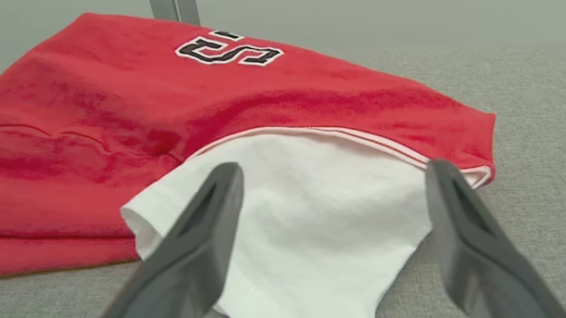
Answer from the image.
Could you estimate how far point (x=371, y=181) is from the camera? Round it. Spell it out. Twenty-one centimetres
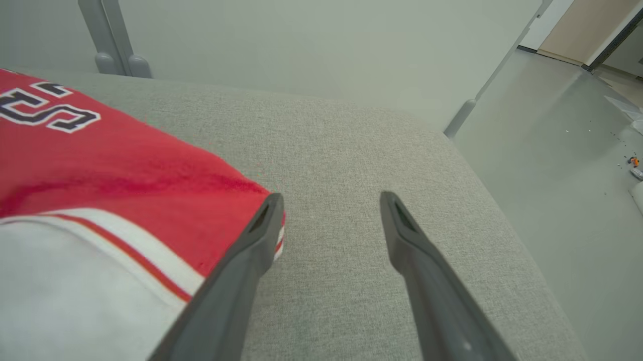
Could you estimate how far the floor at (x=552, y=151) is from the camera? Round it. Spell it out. One hundred twenty-three centimetres
